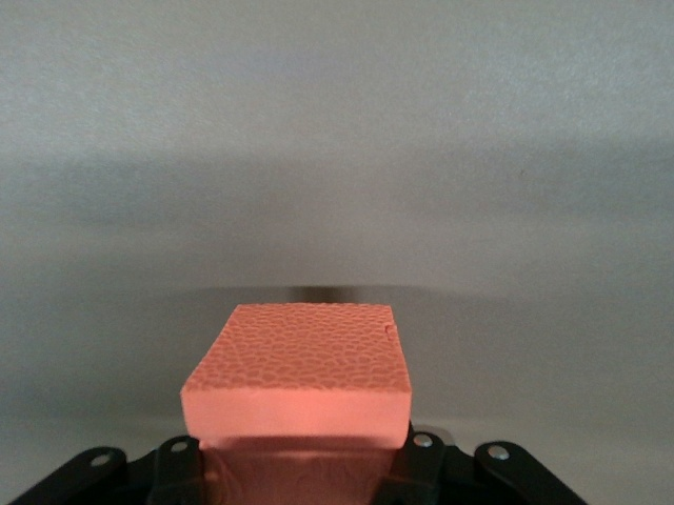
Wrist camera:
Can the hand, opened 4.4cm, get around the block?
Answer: no
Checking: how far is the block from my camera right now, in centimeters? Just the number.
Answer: 11.6
